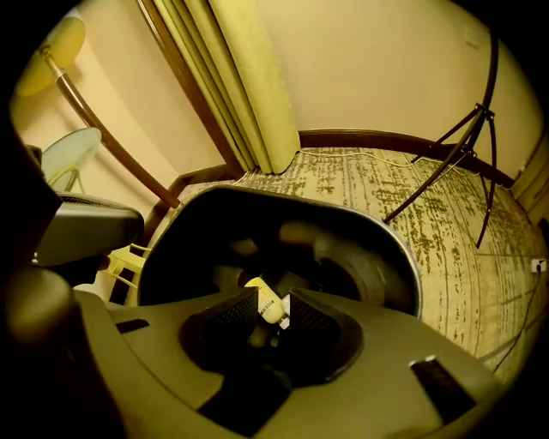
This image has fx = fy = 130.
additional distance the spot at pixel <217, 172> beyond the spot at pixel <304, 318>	660 mm
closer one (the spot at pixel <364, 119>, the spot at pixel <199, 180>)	The spot at pixel <364, 119>
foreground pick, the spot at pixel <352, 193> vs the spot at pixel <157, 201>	The spot at pixel <352, 193>
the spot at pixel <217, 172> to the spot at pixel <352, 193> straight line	749 mm
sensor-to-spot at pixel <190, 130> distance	510 mm
